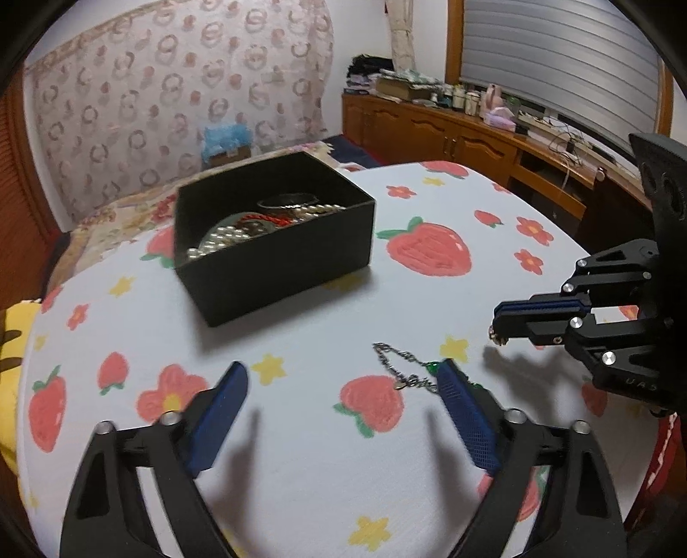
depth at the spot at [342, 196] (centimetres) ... 19.6
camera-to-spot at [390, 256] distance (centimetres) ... 21.3
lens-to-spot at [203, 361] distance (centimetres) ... 14.6
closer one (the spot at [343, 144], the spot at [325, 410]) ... spot at [325, 410]
